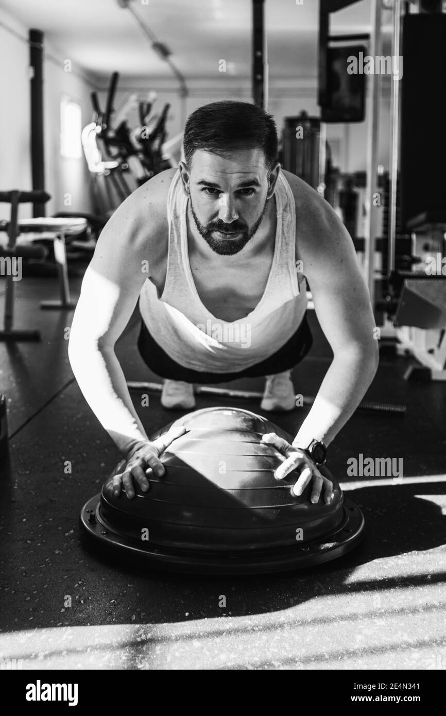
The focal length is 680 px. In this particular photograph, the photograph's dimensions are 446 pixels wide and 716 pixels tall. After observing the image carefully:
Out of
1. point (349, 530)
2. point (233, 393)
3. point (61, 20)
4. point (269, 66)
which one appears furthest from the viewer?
point (269, 66)

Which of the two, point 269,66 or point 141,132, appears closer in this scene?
point 141,132

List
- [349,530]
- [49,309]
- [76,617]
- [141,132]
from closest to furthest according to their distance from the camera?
1. [76,617]
2. [349,530]
3. [49,309]
4. [141,132]

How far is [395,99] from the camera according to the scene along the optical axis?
11.1 feet

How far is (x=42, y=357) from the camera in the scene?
3195 millimetres

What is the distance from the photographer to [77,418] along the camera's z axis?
2195 mm

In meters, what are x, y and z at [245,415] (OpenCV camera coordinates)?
(0.04, 0.11, 1.33)

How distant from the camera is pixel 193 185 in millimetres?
1227

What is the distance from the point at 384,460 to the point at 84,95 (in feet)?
33.9

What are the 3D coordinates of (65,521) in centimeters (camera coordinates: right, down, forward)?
(-33, 34, 143)

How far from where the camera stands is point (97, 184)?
979cm

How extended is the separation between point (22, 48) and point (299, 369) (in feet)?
23.3

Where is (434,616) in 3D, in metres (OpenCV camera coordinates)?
(0.33, 0.41, 1.07)

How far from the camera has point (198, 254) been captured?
141 cm

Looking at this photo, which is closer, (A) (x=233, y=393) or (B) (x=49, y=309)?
(A) (x=233, y=393)

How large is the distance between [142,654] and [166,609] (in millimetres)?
130

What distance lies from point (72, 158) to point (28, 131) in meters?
1.92

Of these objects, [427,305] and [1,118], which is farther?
[1,118]

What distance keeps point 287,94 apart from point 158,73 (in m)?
2.22

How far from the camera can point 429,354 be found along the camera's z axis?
3.00m

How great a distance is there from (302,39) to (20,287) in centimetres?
518

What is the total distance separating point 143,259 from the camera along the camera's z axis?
138cm

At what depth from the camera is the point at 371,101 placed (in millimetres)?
3164
